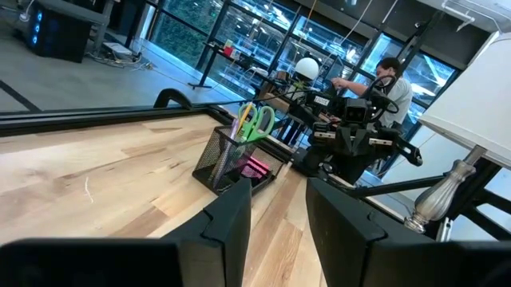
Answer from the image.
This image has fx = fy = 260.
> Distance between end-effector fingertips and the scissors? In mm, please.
380
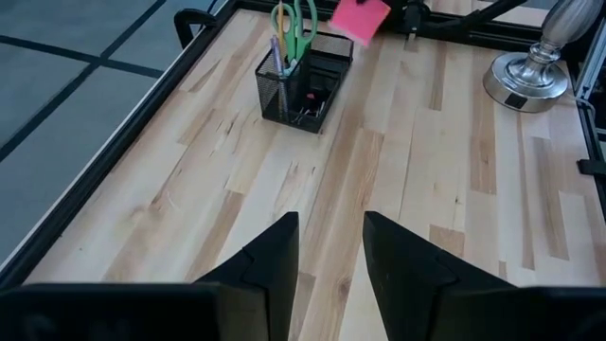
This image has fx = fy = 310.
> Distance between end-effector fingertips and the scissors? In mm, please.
434
